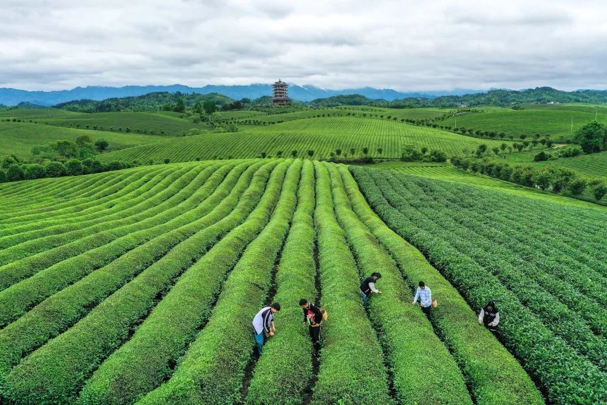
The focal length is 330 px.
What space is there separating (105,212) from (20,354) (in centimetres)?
3109

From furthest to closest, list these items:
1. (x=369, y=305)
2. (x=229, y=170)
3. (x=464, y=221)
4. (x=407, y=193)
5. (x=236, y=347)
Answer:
(x=229, y=170) > (x=407, y=193) > (x=464, y=221) > (x=369, y=305) > (x=236, y=347)

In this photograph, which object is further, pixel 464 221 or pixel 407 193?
pixel 407 193

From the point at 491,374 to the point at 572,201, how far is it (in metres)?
75.4

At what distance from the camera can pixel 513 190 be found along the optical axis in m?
78.6

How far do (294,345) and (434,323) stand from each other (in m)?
8.60

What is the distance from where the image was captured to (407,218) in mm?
41000

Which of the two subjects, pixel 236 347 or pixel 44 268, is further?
pixel 44 268

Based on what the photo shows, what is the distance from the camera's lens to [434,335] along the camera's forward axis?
1775 cm

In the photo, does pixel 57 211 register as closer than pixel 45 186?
Yes

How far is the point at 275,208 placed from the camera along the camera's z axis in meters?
46.8

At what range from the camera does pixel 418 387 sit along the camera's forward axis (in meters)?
14.1

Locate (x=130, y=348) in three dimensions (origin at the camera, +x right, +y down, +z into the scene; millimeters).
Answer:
(-8487, 7134, 16312)

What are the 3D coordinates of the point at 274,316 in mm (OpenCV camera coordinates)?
(-1628, 6277, 18422)

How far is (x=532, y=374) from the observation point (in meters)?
16.0

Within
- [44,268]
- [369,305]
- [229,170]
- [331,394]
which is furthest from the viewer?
[229,170]

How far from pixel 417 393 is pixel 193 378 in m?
9.50

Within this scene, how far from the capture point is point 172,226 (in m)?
37.4

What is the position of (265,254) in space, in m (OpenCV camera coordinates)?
(-3.25, 4.41, 28.50)

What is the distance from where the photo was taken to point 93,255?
27.2 metres

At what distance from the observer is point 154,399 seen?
13461mm

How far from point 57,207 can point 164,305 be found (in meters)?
40.0

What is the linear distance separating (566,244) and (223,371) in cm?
3357
